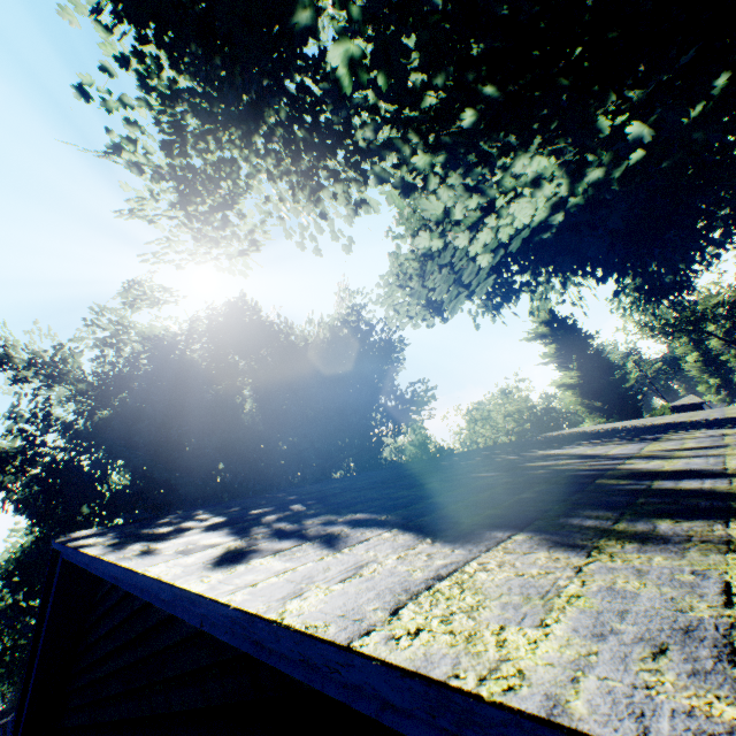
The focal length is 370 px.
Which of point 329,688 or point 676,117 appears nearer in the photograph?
point 329,688

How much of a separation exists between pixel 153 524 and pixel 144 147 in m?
7.58

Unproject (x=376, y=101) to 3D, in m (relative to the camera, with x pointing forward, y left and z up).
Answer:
(9.02, -0.21, 6.52)

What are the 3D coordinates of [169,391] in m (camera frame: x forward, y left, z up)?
(19.48, 10.50, -1.25)

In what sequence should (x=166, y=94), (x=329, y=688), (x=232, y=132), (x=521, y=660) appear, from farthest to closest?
(x=232, y=132) → (x=166, y=94) → (x=329, y=688) → (x=521, y=660)

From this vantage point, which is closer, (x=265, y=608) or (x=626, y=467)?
(x=265, y=608)

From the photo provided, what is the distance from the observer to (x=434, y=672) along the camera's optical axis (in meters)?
0.76

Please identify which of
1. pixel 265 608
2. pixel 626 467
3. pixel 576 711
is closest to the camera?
pixel 576 711

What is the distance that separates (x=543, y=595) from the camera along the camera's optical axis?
3.36 ft

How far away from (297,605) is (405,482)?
3612 millimetres

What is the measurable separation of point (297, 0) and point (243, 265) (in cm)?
822

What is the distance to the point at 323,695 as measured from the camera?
1.85 metres

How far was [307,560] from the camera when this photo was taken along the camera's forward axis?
1743mm

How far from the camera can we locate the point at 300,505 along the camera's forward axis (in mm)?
3957

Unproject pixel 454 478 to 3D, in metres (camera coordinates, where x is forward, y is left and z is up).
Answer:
(4.23, -1.00, -1.27)

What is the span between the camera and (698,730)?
53 centimetres

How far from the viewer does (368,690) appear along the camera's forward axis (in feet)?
2.81

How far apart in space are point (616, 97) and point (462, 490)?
4996 mm

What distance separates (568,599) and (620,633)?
0.19m

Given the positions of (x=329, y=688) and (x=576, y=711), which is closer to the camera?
(x=576, y=711)

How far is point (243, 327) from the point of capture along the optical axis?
2239 centimetres

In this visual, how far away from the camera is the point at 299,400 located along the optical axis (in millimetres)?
24422

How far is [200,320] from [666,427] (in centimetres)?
2195
